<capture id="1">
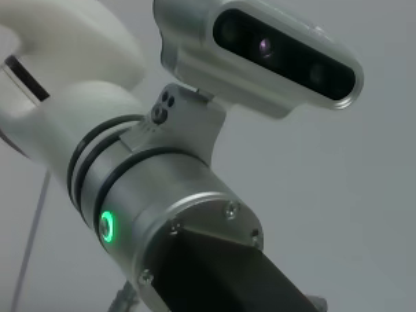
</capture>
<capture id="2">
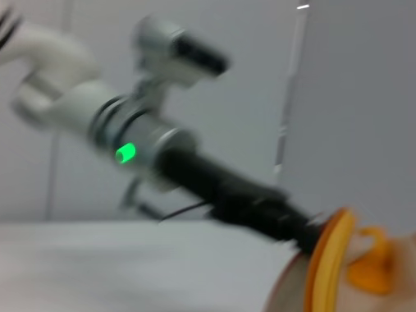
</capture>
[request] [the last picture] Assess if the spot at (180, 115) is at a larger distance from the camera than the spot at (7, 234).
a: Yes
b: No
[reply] a
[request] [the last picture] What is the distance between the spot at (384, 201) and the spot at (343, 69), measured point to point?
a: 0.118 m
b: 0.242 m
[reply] b
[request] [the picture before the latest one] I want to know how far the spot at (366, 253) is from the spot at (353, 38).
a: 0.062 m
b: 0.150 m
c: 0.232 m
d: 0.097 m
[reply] c
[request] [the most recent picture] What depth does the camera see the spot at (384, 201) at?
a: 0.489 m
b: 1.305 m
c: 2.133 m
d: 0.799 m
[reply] d
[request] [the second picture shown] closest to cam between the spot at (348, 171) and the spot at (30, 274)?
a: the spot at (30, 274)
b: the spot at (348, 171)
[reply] a
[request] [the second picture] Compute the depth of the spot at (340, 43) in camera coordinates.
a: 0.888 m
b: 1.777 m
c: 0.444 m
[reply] a
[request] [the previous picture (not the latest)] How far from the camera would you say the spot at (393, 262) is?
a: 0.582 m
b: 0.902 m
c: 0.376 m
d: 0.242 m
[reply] b
